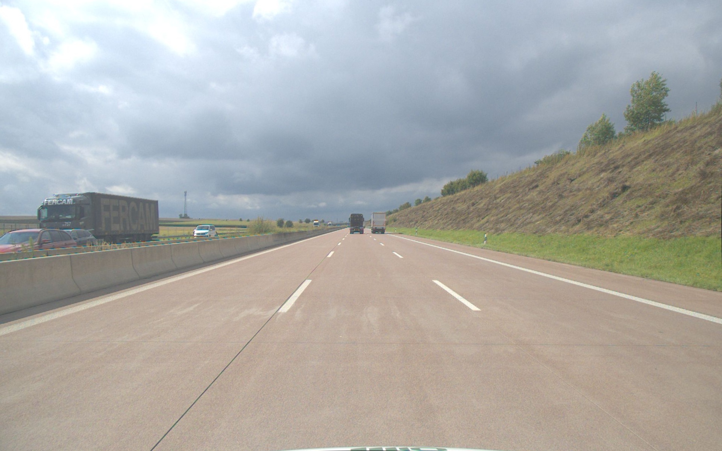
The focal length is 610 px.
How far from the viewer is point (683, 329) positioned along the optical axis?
919cm

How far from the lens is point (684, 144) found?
41.5 meters

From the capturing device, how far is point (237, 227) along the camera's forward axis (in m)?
41.6

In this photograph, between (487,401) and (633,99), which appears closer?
(487,401)

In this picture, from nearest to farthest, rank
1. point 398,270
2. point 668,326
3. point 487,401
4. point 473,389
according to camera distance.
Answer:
point 487,401 < point 473,389 < point 668,326 < point 398,270

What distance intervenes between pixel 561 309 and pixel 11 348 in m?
8.75

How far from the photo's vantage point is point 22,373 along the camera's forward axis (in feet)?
20.3

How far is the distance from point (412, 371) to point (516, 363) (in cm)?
125

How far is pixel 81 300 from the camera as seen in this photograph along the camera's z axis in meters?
12.0

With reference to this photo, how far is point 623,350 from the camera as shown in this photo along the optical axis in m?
7.65

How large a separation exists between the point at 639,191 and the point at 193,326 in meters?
35.3

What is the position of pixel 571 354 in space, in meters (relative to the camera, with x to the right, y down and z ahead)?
(2.46, 1.52, 7.31)

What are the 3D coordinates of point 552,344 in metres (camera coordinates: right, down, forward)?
(2.43, 1.53, 7.94)

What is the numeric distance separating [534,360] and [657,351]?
1810 millimetres

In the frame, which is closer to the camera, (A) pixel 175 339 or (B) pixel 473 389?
(B) pixel 473 389

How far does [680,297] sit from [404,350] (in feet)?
28.6

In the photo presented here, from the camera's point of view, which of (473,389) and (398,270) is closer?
(473,389)

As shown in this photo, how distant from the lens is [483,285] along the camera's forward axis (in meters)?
15.7

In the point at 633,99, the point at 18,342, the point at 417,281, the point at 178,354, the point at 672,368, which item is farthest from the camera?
the point at 633,99

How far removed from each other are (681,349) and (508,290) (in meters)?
6.61

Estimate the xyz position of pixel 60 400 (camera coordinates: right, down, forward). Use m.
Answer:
(-2.65, 1.48, 5.25)

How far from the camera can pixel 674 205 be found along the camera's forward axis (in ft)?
102

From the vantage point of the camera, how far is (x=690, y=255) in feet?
77.6
